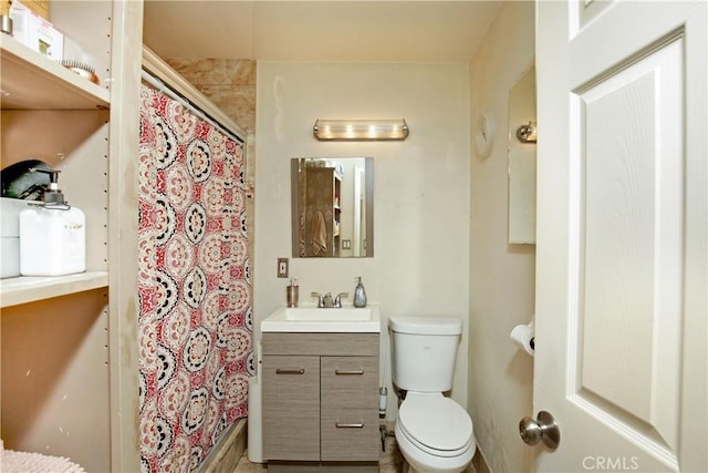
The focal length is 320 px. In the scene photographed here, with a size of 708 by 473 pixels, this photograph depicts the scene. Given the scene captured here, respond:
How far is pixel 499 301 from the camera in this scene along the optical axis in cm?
156

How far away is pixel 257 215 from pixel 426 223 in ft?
3.59

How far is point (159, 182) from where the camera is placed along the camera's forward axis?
3.95ft

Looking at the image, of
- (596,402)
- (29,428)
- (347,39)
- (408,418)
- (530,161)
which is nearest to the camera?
(596,402)

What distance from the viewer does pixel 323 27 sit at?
1701 mm

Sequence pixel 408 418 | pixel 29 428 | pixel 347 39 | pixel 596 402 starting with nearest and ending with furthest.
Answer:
1. pixel 596 402
2. pixel 29 428
3. pixel 408 418
4. pixel 347 39

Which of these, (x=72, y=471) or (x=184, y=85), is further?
(x=184, y=85)

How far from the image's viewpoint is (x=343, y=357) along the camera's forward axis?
1.61 m

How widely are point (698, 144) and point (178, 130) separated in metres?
1.51

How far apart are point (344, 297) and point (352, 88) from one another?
1.34 metres

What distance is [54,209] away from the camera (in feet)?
1.90

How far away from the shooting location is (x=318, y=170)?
2.07 m

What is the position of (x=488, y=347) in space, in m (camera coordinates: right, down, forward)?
(0.71, 0.58, 1.69)

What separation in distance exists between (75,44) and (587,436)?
121 cm

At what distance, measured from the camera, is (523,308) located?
1.31 m

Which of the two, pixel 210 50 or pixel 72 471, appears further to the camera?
pixel 210 50

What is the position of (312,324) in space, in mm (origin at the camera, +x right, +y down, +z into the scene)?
(-210, 442, 1626)

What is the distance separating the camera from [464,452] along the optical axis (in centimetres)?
135

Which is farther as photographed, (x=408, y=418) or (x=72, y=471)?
(x=408, y=418)

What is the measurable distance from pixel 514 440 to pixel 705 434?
1199 mm

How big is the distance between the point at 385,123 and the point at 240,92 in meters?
0.96

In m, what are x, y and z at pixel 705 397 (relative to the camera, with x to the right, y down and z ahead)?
(0.43, 0.20, 0.39)

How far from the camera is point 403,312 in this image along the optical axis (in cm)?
206
